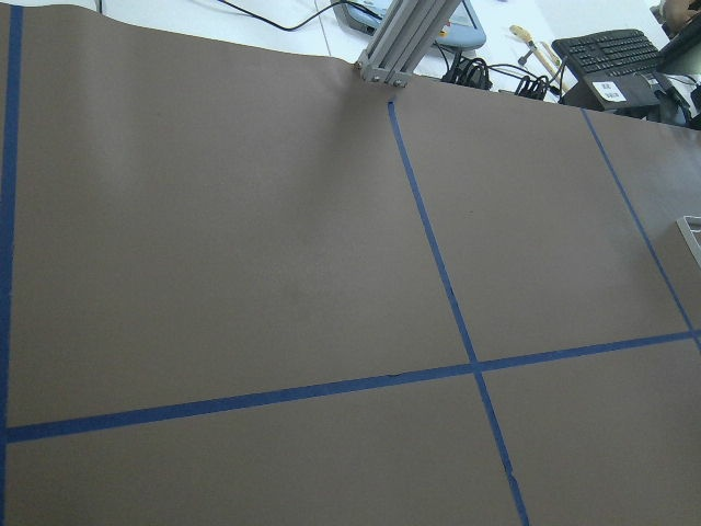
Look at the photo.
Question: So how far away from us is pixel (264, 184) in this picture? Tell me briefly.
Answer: Maybe 0.506 meters.

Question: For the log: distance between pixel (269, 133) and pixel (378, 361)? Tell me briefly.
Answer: About 0.263 meters apart.

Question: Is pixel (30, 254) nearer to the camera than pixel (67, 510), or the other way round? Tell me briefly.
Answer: That's pixel (67, 510).

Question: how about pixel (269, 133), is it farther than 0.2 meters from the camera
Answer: yes

